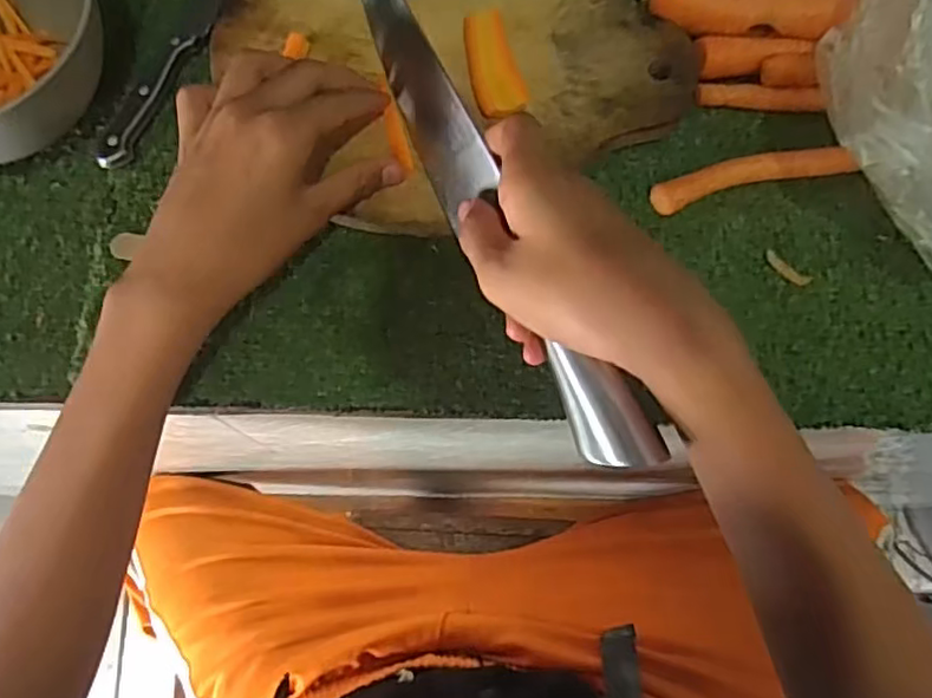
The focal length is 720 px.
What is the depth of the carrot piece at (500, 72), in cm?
39.5
